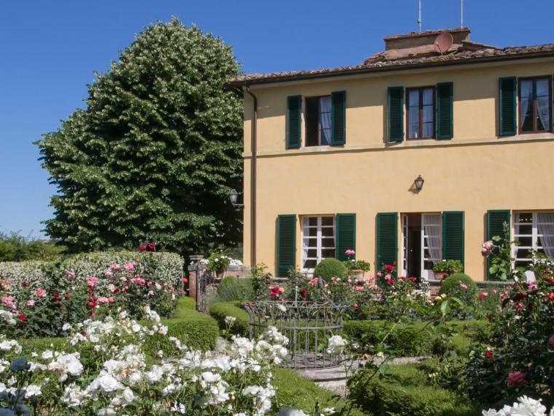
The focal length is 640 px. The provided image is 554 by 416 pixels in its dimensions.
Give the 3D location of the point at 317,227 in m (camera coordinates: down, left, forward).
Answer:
(0.50, -1.05, 16.72)

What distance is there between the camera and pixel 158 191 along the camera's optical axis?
65.9 feet

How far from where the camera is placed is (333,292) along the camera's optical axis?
11693 mm

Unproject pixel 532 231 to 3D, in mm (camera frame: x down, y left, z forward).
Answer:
(536, -5866, 14656)

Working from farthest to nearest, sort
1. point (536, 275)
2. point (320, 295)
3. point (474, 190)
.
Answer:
1. point (474, 190)
2. point (320, 295)
3. point (536, 275)

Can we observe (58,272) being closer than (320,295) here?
Yes

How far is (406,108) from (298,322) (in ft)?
28.3

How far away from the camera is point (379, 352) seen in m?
3.96

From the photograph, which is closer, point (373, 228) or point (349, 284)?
point (349, 284)

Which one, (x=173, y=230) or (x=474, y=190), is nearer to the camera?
(x=474, y=190)

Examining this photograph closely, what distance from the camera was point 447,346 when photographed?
6779 mm

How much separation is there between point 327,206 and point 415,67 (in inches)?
160

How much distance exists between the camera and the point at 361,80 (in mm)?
16168

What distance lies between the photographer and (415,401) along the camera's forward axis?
5.14 m

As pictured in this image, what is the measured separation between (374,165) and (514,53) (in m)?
4.11

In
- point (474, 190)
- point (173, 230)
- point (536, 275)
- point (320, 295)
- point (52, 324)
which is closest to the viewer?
point (536, 275)

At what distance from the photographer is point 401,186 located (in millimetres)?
15719

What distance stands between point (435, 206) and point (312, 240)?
3288 mm

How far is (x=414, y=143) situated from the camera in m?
15.6

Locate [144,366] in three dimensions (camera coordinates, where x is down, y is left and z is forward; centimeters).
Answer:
(86, 72, 345)

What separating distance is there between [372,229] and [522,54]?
209 inches

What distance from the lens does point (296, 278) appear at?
1278cm

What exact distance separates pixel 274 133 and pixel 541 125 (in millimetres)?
6589
